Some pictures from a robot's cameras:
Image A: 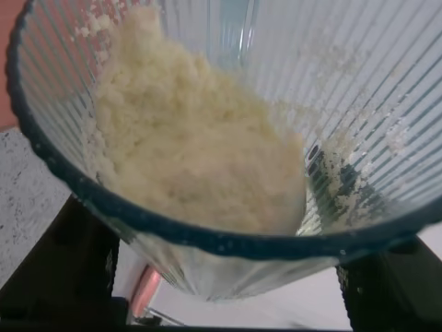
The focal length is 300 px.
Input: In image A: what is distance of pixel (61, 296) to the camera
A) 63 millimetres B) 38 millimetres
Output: A) 63 millimetres
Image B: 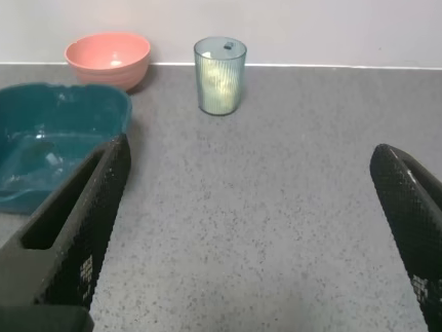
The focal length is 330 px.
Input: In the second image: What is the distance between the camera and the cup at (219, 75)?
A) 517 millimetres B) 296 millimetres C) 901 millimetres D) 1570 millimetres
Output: A) 517 millimetres
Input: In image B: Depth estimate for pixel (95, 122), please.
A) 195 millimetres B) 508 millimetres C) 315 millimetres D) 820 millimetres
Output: B) 508 millimetres
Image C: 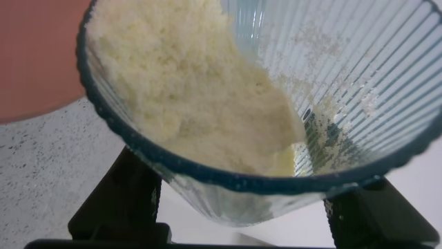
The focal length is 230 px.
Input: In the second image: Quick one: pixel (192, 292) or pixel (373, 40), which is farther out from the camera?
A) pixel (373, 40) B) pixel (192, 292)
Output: A) pixel (373, 40)
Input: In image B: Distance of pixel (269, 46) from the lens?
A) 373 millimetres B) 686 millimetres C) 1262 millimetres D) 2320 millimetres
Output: B) 686 millimetres
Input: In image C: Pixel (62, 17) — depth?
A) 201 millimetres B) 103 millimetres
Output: B) 103 millimetres
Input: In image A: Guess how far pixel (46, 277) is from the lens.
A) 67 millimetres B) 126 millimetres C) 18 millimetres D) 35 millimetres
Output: A) 67 millimetres
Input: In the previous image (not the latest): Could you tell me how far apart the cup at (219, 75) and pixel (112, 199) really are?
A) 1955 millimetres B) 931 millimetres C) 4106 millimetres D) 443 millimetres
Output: D) 443 millimetres
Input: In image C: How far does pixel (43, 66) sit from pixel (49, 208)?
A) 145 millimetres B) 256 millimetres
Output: B) 256 millimetres
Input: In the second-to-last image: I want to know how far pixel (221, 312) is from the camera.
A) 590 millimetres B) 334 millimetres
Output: B) 334 millimetres
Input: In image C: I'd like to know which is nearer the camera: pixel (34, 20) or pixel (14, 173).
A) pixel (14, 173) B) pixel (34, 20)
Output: B) pixel (34, 20)
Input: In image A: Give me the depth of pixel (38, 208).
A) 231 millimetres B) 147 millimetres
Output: A) 231 millimetres
